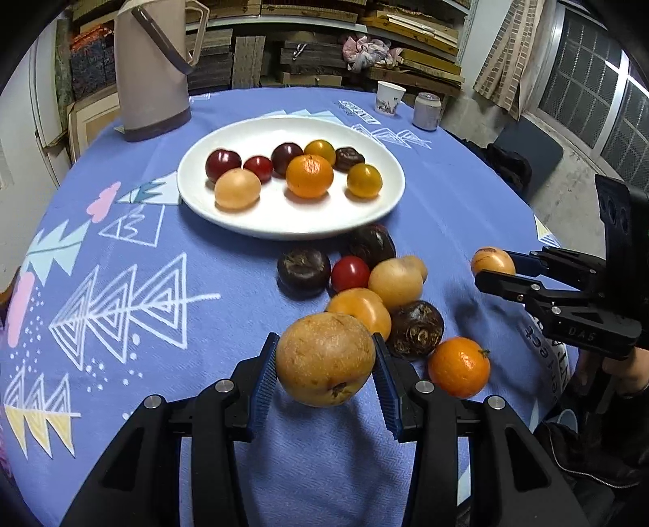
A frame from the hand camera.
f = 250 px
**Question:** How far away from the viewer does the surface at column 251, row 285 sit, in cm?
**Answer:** 18.9 cm from the camera.

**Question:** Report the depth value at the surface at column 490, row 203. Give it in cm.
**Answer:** Around 33.9 cm.

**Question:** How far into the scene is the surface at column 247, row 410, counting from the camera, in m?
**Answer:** I'd say 0.069 m.

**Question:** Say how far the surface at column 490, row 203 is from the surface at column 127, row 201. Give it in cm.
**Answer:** They're about 53.6 cm apart.

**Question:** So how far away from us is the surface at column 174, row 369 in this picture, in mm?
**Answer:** It's 140 mm away.

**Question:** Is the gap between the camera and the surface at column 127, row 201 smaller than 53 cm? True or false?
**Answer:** true

